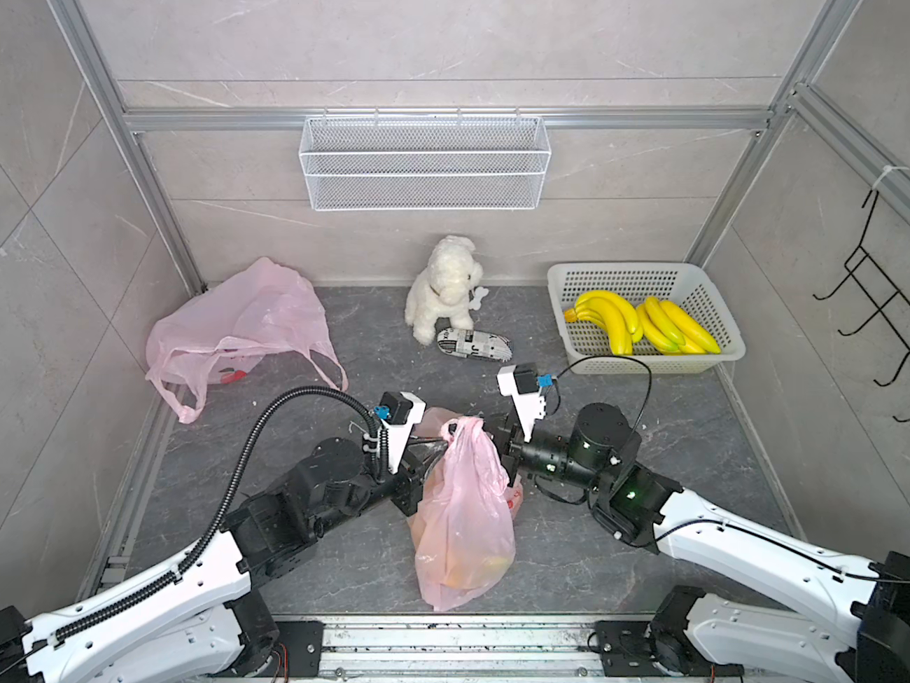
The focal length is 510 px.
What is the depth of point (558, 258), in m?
1.18
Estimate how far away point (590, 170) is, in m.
1.04
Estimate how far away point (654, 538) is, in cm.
56.5
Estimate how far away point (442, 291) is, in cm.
99.9
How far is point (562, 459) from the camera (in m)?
0.63
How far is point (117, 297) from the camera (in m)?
0.96
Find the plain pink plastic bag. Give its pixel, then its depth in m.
(218, 330), 1.025 m
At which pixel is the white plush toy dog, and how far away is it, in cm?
(443, 289), 99.4 cm
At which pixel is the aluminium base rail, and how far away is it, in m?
(303, 663), 0.740 m
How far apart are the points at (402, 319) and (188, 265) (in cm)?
52.2
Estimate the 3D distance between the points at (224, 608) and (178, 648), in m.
0.08
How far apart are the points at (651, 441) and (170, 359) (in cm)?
90.5
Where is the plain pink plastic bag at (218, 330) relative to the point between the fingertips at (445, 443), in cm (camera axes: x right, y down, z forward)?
-43.6, -15.2, 32.9
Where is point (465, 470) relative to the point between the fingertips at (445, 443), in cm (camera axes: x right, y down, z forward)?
2.4, 2.7, -3.4
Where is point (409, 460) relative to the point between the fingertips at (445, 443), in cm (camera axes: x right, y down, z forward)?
-4.8, 0.3, -7.8
